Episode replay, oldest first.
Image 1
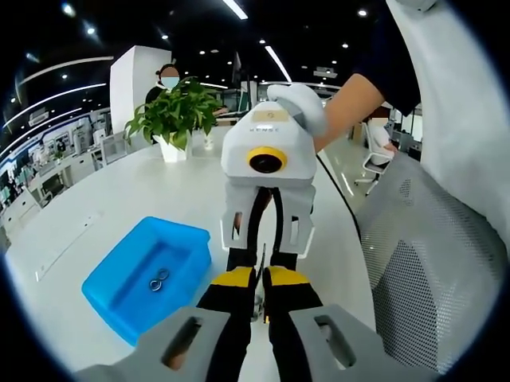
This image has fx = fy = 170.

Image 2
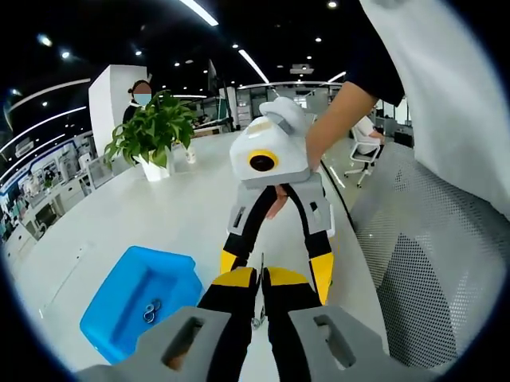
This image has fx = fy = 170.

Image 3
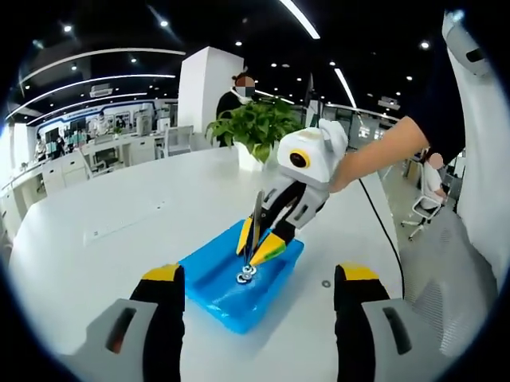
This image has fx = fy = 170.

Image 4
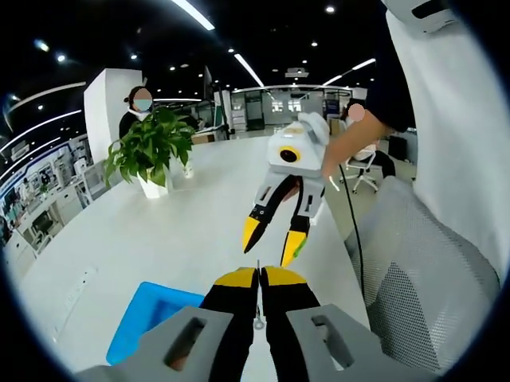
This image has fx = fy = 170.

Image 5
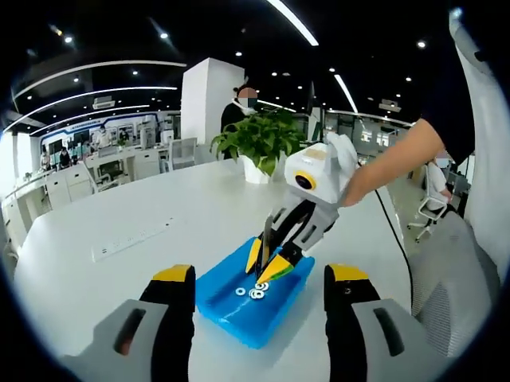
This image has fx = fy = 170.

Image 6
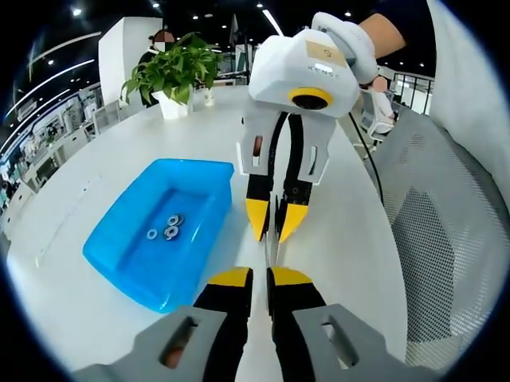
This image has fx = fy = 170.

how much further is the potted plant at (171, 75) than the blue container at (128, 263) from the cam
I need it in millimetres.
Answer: 268mm
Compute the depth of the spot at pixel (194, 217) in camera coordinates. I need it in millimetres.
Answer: 194mm
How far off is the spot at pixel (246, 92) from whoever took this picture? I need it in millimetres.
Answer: 1030mm
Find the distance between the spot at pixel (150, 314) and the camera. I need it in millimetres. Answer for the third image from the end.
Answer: 172mm
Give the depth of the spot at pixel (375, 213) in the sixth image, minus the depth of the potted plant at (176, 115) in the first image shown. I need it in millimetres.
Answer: -241mm
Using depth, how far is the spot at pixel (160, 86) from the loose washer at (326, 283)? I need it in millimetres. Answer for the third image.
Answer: 6386mm
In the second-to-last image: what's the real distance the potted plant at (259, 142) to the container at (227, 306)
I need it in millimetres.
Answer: 561mm
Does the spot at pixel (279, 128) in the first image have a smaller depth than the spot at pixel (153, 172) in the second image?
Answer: yes
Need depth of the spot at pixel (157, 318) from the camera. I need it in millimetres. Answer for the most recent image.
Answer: 101mm
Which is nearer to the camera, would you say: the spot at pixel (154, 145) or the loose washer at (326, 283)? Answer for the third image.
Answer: the loose washer at (326, 283)
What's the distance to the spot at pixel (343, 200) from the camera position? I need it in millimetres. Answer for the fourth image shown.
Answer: 1816mm
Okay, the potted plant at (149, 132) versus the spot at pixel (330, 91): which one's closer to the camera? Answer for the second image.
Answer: the potted plant at (149, 132)
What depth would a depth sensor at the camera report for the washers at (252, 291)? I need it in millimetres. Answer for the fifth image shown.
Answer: 234mm
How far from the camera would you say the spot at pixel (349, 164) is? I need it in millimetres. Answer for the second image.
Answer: 2585mm
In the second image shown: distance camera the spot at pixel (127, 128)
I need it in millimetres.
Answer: 430mm
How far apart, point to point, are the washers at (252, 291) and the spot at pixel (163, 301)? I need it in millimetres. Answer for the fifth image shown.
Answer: 204mm
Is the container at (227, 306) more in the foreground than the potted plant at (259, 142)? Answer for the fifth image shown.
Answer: yes
